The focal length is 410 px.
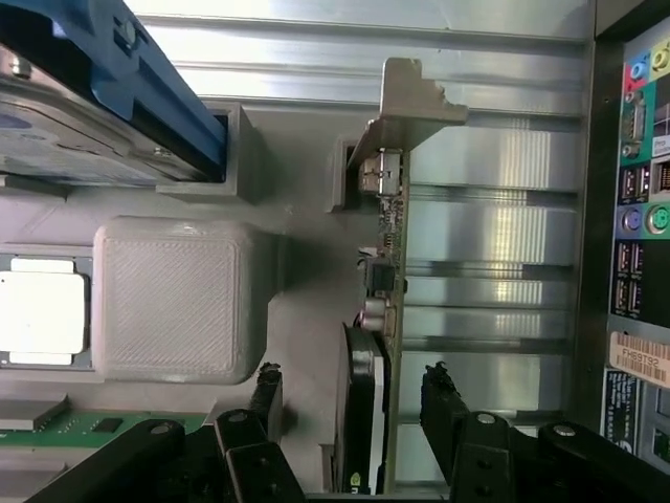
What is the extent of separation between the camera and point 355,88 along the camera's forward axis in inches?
8.40

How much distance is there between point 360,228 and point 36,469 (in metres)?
0.204

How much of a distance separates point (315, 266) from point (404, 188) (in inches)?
3.57

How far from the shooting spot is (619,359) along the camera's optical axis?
196 millimetres

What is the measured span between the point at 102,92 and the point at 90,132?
25mm

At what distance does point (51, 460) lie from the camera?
0.678 ft

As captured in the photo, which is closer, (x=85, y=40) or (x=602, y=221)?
(x=85, y=40)

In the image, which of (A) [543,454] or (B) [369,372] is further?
(B) [369,372]

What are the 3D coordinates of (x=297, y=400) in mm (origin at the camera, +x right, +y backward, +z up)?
(-19, -212, -74)

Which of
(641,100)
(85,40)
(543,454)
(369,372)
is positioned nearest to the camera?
(85,40)

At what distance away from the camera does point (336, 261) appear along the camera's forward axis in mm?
210

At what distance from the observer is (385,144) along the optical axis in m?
0.120

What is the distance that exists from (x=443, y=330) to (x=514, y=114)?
0.394 ft

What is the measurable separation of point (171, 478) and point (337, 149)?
0.127m

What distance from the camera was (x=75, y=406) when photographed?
8.17 inches

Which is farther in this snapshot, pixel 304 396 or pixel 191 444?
pixel 304 396

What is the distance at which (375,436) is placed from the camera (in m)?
0.136

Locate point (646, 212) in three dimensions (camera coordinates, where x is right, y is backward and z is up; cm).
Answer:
(14.0, -18.3, 2.0)

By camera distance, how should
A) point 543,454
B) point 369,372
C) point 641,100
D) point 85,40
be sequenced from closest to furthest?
point 85,40
point 543,454
point 369,372
point 641,100

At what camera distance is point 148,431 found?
9.8cm

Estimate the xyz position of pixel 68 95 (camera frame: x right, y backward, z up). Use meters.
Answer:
(-0.050, -0.076, 0.030)

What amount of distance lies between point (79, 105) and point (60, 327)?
14.8 centimetres

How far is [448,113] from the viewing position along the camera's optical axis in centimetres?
8.9
